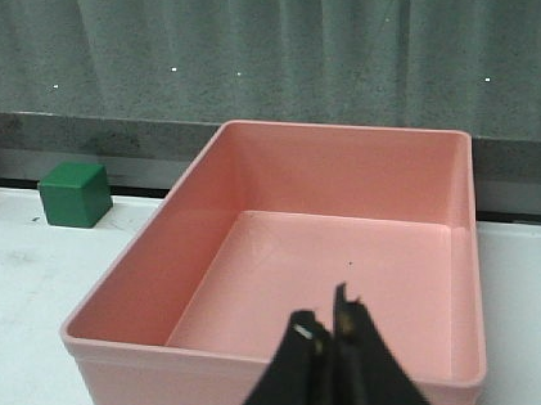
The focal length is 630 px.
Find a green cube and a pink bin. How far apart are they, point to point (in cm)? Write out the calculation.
Green cube: at (75, 194), depth ≈ 62.9 cm
Pink bin: at (287, 211), depth ≈ 65.3 cm
Gap in the image plane ≈ 20.9 cm
Depth gap = 65.3 - 62.9 = 2.4 cm
Straight-line distance = √(gap in the image plane² + depth gap²) = √(20.9² + 2.4²) = 21.0 cm
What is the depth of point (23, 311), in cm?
53.7
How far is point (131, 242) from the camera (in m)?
0.438
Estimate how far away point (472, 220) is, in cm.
45.3
